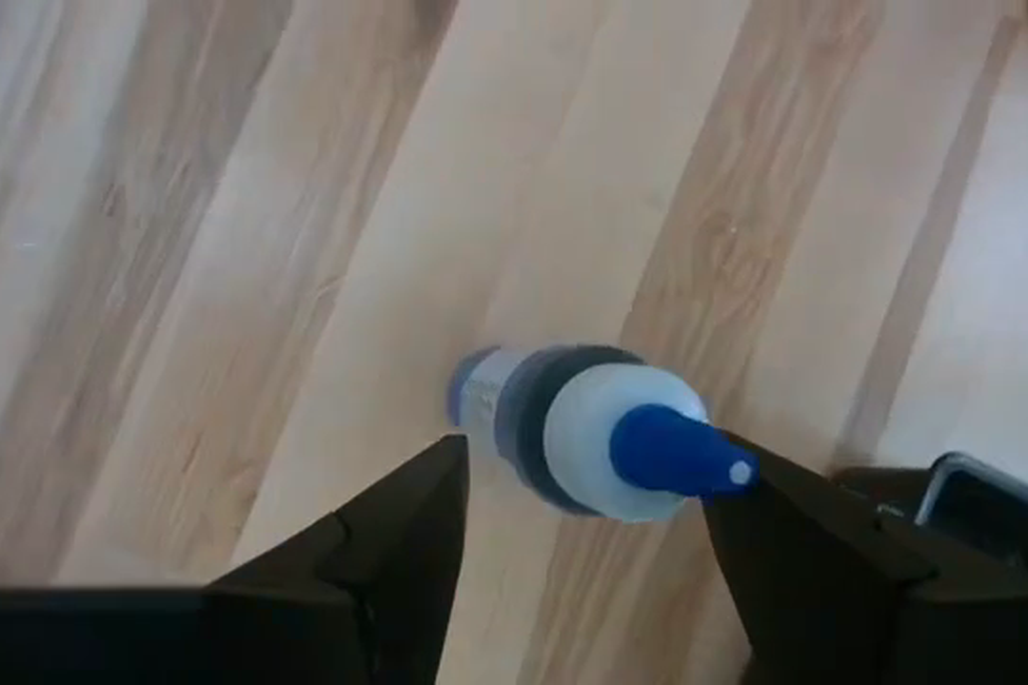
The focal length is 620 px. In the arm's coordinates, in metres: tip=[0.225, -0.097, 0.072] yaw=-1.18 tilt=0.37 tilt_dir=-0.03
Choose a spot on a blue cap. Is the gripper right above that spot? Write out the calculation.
Blue cap: pixel (665, 450)
Where the gripper would land: (592, 455)
Gap right in the picture ≈ 0.005 m
Gap up in the picture ≈ 0.004 m
Picture right, in the arm's axes = (cos(yaw), sin(yaw)) = (cos(-1.18), sin(-1.18)) = (0.381, -0.925)
Picture up, in the arm's axes = (-sin(yaw), cos(yaw)) = (0.925, 0.381)
Move = gap right × picture right + gap up × picture up = 0.005 × (0.381, -0.925) + 0.004 × (0.925, 0.381) = (0.006, -0.003) m
Goal = tip + move = (0.225, -0.097) + (0.006, -0.003) = (0.231, -0.100) m
Length of the move = √(0.006² + (-0.003)²) = 0.007 m
Lined up (within 0.02 m)? 0.007 < 0.02, so yes
